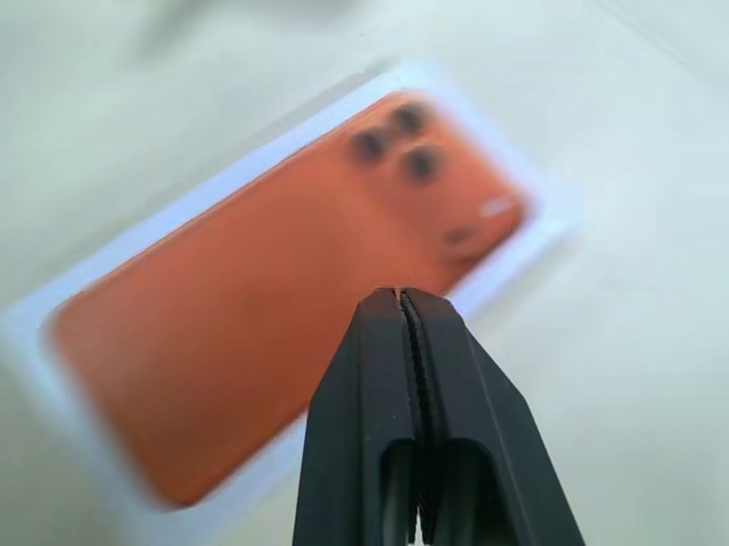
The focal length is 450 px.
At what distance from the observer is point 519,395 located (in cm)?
6.9

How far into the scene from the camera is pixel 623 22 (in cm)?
25.0

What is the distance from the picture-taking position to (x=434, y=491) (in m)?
0.06

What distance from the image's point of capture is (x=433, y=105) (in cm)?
20.5

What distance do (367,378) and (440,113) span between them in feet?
0.55

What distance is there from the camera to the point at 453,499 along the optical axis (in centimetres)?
6.1

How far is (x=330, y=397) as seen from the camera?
6.7 cm

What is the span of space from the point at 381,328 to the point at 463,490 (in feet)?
0.09

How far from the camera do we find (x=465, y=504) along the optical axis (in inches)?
2.40

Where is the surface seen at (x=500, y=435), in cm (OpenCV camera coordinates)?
(1.9, 2.2, 6.1)

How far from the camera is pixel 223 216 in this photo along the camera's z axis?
17.2 cm

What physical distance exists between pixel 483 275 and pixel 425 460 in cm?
12.1

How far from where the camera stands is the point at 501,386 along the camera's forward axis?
0.225 feet

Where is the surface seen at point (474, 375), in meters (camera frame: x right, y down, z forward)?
(0.017, 0.015, 0.067)

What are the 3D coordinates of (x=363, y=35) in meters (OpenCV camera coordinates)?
(0.003, -0.117, 0.219)
